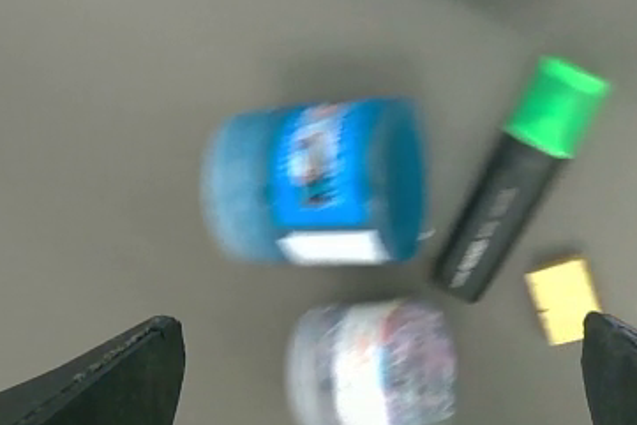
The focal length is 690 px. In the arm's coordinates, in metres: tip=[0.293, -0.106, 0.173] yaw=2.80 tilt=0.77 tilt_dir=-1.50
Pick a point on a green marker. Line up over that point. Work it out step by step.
Green marker: pixel (544, 133)
Spot straight below the gripper: (511, 232)
Offset right in the picture ~ 0.013 m
Offset up in the picture ~ 0.041 m
Picture right, in the arm's axes = (cos(yaw), sin(yaw)) = (cos(2.80), sin(2.80)) = (-0.942, 0.335)
Picture up, in the arm's axes = (-sin(yaw), cos(yaw)) = (-0.335, -0.942)
Move = offset right * picture right + offset up * picture up = 0.013 * (-0.942, 0.335) + 0.041 * (-0.335, -0.942) = (-0.026, -0.034) m
Goal = tip + move = (0.293, -0.106) + (-0.026, -0.034) = (0.267, -0.140) m
Distance to move = sqrt((-0.026)**2 + (-0.034)**2) = 0.043 m
Lined up before moving (within 0.02 m)? 0.043 >= 0.02, so no
